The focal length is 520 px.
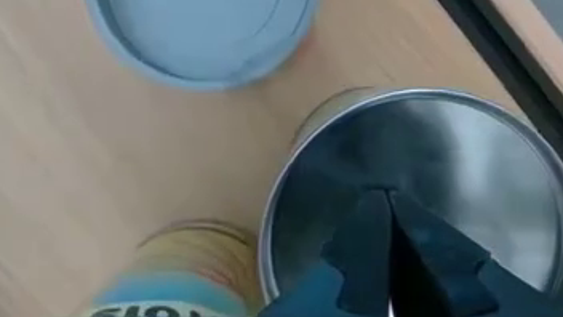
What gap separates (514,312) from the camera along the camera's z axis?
0.059 metres

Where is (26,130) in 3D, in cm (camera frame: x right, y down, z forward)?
(-9.6, -1.1, 21.0)

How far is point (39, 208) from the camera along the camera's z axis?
21.5 centimetres

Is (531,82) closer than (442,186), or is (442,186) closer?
(442,186)

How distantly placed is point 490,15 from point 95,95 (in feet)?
0.525

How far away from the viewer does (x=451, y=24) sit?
192 mm

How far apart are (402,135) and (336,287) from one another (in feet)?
0.226

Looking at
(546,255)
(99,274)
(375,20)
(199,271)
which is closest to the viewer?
(546,255)

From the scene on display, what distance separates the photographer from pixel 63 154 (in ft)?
0.692

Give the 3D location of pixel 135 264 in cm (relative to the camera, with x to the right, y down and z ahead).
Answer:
(-4.6, 3.4, 17.9)

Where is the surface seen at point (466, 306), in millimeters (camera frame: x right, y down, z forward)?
(22, 18, 61)

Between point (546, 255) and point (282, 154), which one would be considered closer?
point (546, 255)

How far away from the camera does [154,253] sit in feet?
0.611

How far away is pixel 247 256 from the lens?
201 mm

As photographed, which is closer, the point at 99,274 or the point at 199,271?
the point at 199,271

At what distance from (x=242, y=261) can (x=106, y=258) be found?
0.193ft

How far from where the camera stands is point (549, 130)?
0.663ft

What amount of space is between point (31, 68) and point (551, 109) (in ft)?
0.676

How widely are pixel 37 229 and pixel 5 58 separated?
0.066 metres

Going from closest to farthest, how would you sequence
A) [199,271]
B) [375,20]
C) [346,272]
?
[346,272], [199,271], [375,20]

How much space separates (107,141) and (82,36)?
41mm

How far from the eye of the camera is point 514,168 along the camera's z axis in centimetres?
12.7

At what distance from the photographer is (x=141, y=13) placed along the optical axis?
0.145 metres
